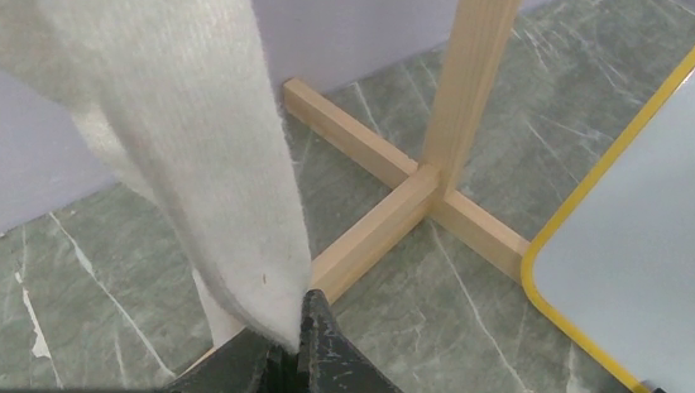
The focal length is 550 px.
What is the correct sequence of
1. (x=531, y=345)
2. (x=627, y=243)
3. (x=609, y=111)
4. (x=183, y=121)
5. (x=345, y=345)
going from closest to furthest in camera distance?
(x=183, y=121), (x=345, y=345), (x=627, y=243), (x=531, y=345), (x=609, y=111)

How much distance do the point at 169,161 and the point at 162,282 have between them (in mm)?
264

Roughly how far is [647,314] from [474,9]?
0.17 meters

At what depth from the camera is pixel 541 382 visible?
296 mm

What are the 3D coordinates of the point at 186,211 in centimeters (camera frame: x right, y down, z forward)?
(-2.4, 0.2, 8.1)

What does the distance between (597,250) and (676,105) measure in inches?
3.05

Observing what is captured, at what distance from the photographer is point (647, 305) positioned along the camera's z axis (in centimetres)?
26.9

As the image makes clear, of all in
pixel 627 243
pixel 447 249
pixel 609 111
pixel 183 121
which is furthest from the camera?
pixel 609 111

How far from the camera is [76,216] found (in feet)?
1.13

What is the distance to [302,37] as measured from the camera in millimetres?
387

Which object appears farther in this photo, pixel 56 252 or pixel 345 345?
pixel 56 252

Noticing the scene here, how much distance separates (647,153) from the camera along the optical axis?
0.887 ft

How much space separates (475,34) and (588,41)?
28.8 cm

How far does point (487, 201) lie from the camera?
373mm

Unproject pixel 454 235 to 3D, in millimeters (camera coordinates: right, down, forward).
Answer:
(68, 26, 353)

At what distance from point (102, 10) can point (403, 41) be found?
40.4 cm

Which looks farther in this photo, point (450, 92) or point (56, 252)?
point (56, 252)

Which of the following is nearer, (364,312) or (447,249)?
(364,312)

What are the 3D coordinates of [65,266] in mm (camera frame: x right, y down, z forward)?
(-172, 42, 322)

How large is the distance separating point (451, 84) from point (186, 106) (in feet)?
0.74

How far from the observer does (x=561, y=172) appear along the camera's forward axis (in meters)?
0.39

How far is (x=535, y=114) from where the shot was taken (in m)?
0.43

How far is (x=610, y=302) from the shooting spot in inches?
10.94
